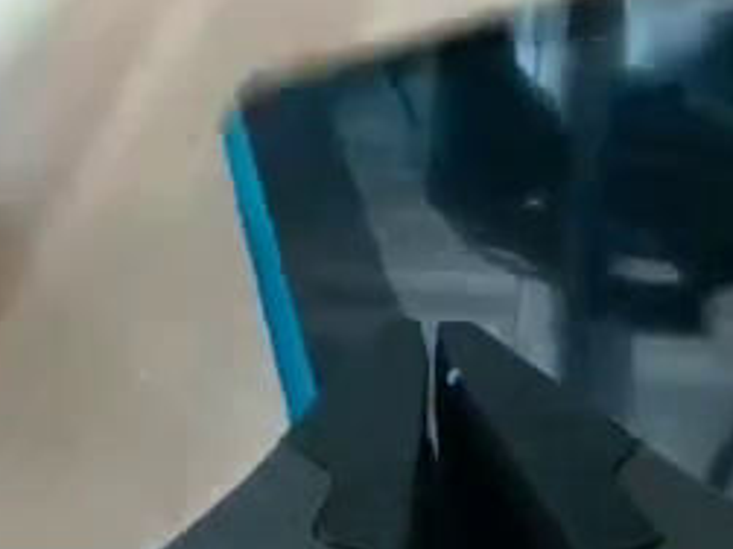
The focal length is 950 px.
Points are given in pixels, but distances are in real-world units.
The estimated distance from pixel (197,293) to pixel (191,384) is 0.017 m.
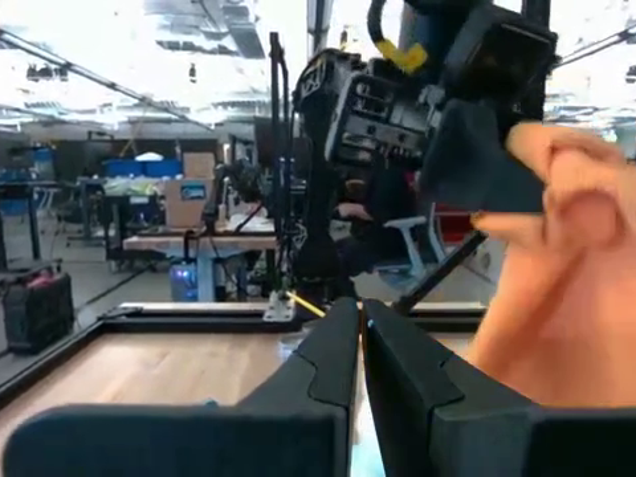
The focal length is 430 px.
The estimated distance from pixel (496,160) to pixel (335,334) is 0.168 m.
